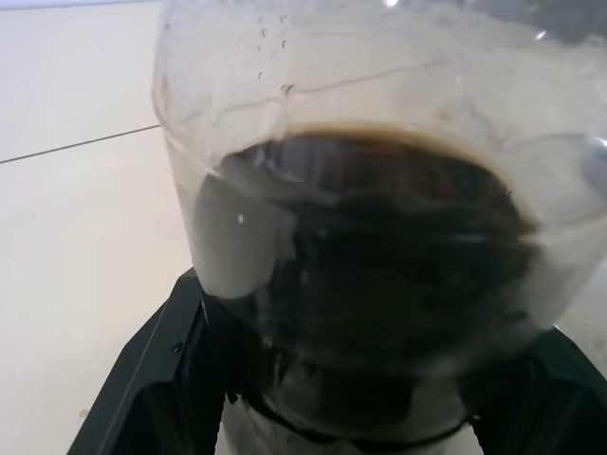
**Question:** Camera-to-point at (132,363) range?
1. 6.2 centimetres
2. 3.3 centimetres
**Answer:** 1

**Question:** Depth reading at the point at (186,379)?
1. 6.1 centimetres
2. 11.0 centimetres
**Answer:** 1

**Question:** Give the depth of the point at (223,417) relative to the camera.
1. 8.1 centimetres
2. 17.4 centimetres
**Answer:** 1

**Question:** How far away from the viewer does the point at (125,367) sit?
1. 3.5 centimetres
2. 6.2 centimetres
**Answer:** 2

